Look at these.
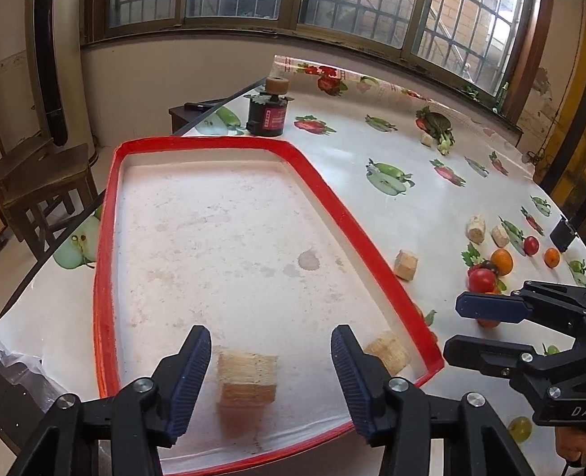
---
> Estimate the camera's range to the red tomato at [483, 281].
24.0 cm
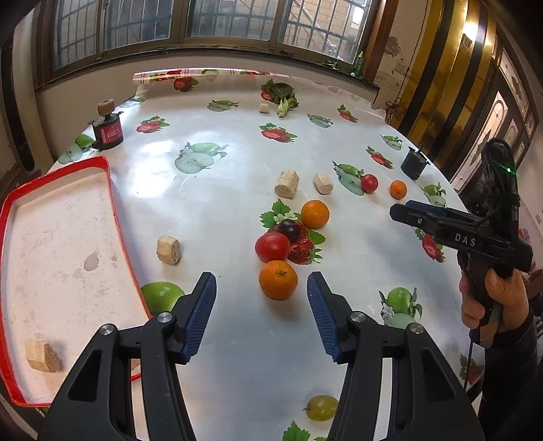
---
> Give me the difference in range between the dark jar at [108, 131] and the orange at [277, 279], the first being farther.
10.5 cm
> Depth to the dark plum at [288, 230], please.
21.9 cm
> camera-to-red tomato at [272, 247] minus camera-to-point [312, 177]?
-12.5 cm
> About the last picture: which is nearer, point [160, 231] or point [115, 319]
Point [115, 319]
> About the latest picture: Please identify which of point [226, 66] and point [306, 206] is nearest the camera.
Point [306, 206]
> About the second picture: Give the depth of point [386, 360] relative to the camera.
15.5 cm
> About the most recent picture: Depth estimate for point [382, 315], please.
19.0 cm
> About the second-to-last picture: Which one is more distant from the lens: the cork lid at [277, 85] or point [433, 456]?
The cork lid at [277, 85]
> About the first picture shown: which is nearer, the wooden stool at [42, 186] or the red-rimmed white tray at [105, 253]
The red-rimmed white tray
